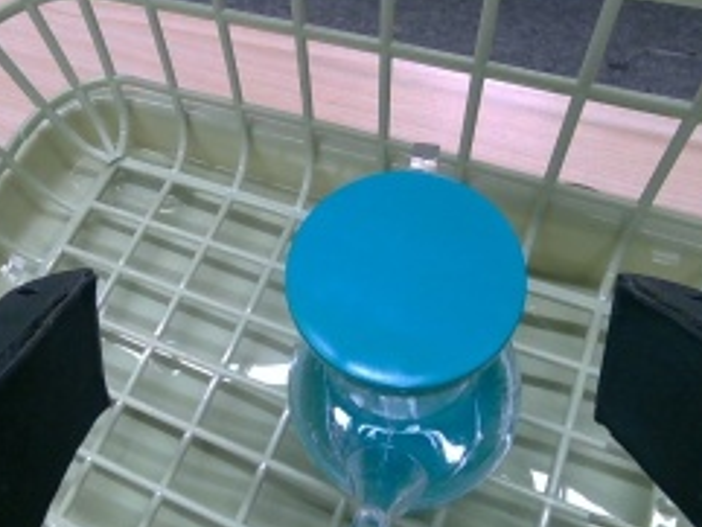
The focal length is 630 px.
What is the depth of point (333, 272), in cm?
11.6
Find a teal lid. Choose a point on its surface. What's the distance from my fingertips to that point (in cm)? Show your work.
Where the fingertips would meet: pixel (339, 308), depth ≈ 11.2 cm
Teal lid: pixel (406, 347), depth ≈ 10.8 cm
Forward = object depth - fingertip depth = 10.8 - 11.2 = -0.4 cm
Right of the fingertips ≈ 1.1 cm
Down from the fingertips ≈ 0.6 cm
Total distance = √(forward² + right² + down²) = √((-0.4)² + 1.1² + 0.6²) = 1.3 cm
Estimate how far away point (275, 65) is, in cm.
34.1
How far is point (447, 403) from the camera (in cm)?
13.1
